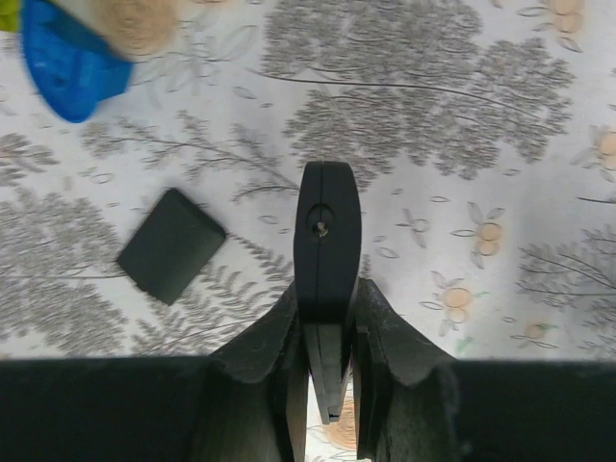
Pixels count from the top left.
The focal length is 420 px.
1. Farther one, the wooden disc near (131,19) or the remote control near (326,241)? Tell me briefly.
The wooden disc is farther.
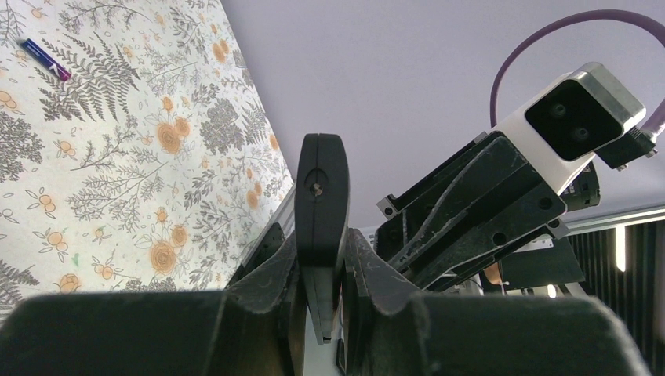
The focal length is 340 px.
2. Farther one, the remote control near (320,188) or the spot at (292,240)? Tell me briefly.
The spot at (292,240) is farther.
